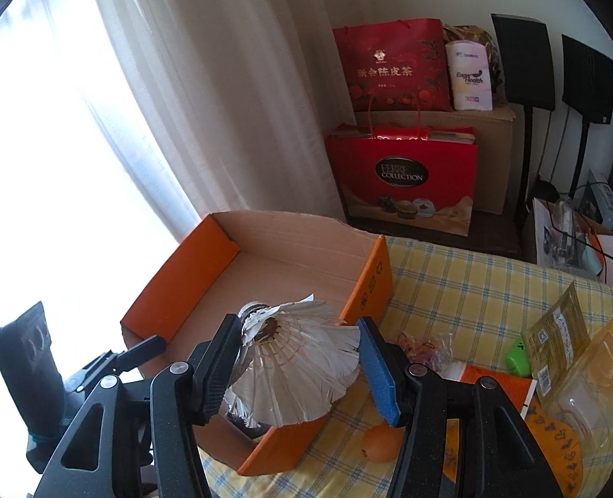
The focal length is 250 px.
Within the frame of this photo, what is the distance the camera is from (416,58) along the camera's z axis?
355mm

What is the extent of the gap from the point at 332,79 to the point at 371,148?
18.6cm

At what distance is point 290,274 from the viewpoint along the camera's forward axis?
1.211 feet

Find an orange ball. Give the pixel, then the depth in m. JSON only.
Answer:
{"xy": [380, 445], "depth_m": 0.156}

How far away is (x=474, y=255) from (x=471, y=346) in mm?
126

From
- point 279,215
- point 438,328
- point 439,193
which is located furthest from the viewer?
point 439,193

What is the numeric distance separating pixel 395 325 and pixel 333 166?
41.9 cm

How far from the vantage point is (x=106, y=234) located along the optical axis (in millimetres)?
271

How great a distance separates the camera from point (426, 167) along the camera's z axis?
450 millimetres

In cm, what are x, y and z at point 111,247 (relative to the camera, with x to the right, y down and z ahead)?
(-27.6, -0.3, 28.2)

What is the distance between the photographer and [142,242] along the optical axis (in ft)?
1.049

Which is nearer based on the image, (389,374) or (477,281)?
(389,374)

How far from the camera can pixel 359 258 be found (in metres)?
0.291

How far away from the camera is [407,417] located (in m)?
0.058

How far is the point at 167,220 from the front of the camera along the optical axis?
340mm

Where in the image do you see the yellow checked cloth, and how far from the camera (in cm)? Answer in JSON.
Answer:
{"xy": [448, 292], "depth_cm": 26.6}

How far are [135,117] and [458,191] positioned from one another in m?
0.575

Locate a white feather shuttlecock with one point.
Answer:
(296, 375)

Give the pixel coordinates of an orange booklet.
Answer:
(515, 391)

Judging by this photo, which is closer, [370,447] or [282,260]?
[370,447]

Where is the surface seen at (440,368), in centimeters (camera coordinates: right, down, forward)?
(12.1, 10.6, 18.6)
